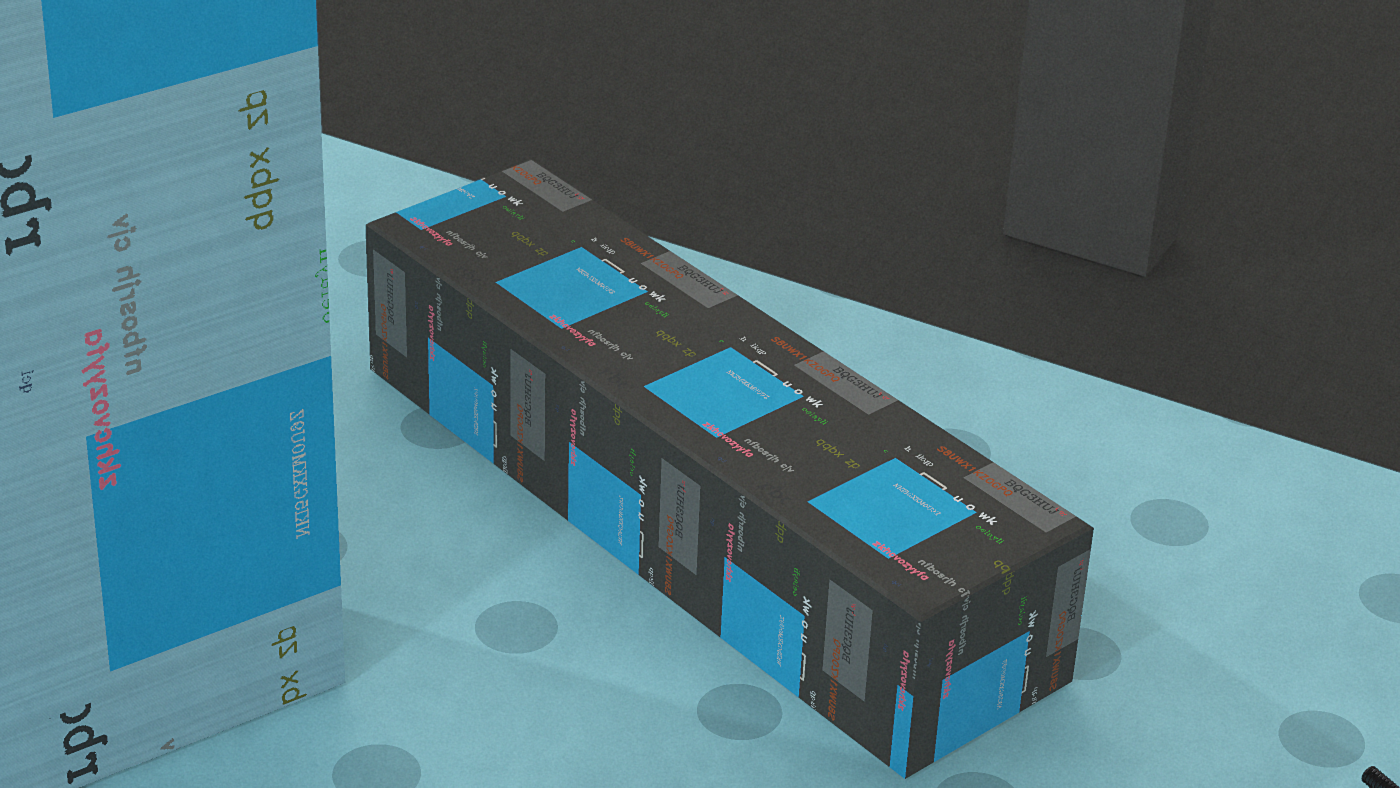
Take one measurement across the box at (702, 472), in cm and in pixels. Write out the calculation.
True size ≈ 6.1 cm
Endpoints: (630, 568), (805, 339)
Size in pixels = √((805 − 630)² + (568 − 339)²) = 288 px
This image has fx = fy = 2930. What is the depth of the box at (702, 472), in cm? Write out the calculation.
Depth = focal length × true size ÷ size in pixels = 2930 × 6.1 ÷ 288 = 62.1 cm
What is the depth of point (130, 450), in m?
0.52
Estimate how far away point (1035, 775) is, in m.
0.57
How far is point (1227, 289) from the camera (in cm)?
236.4
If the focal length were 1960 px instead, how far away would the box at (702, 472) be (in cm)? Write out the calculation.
Depth = focal length × true size ÷ size in pixels = 1960 × 6.1 ÷ 288 = 41.5 cm
